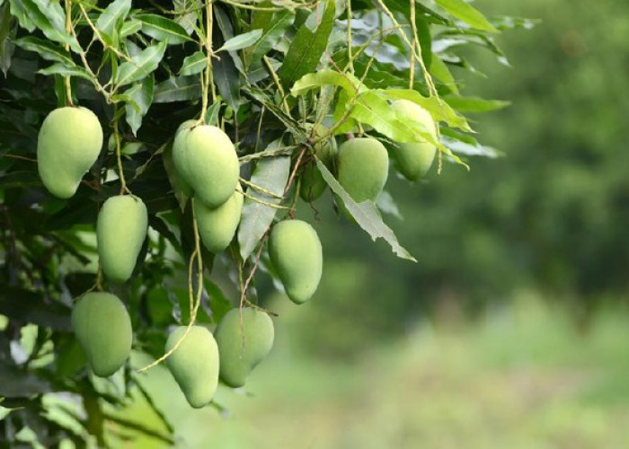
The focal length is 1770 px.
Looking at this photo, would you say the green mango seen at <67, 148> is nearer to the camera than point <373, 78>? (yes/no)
yes
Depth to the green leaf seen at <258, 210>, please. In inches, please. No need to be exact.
85
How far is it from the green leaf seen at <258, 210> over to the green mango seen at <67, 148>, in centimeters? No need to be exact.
26
